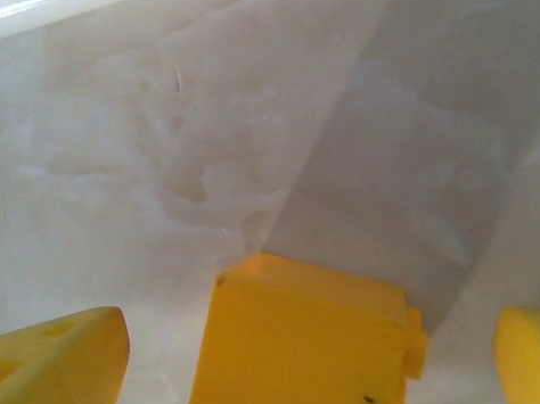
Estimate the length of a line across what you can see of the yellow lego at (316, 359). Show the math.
Actual span: about 3.9 cm
Edge pixels: (203, 335), (403, 378)
Span in the image = sqrt((403 - 203)^2 + (378 - 335)^2) = 205 px
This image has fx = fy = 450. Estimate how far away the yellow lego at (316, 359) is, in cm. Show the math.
Distance = focal length * actual span / span in the image = 450 * 3.9 / 205 = 8.6 cm
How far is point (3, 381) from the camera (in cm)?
6.3
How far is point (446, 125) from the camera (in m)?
0.11
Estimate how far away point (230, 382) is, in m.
0.09
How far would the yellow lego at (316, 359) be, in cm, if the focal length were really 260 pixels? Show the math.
Distance = focal length * actual span / span in the image = 260 * 3.9 / 205 = 4.9 cm
